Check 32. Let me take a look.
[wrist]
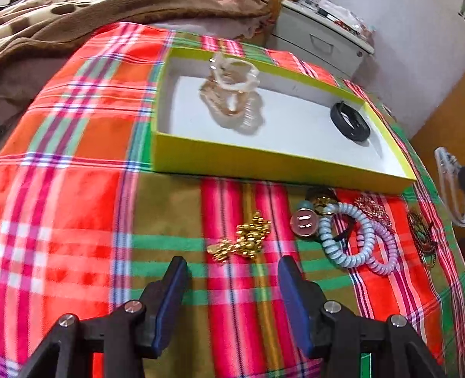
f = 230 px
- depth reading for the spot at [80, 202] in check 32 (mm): 121
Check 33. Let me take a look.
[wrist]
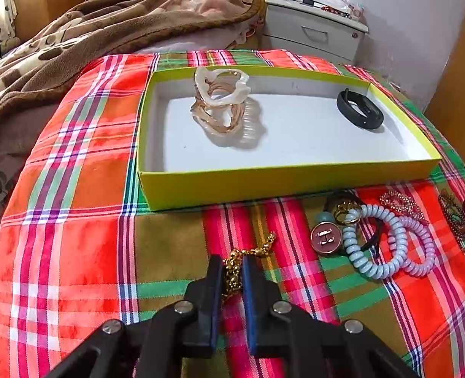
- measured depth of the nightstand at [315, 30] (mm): 702
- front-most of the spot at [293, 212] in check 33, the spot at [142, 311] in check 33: spot at [142, 311] in check 33
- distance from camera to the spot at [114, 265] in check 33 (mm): 115
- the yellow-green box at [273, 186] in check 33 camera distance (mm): 145
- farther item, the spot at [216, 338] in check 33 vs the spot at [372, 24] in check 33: spot at [372, 24] in check 33
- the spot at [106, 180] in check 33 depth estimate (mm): 154
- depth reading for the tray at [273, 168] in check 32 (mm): 163
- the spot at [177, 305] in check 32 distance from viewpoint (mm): 85
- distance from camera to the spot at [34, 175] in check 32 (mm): 118
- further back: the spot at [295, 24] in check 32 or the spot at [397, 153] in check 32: spot at [295, 24] in check 32
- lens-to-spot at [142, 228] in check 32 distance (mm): 127
